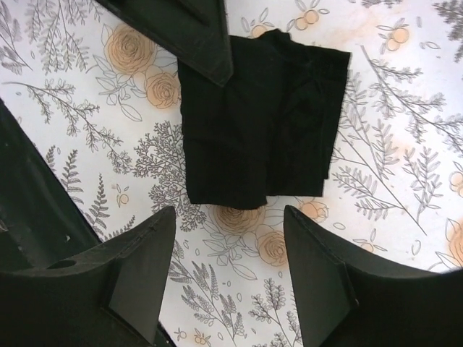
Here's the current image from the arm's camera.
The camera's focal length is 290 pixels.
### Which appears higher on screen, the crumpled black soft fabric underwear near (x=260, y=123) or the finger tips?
The crumpled black soft fabric underwear near (x=260, y=123) is higher in the shot.

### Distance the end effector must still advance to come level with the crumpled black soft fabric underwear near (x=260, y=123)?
About 5.6 centimetres.

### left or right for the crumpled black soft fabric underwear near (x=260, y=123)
Should be right.

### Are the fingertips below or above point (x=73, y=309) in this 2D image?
In the 2D image, the fingertips are above point (x=73, y=309).

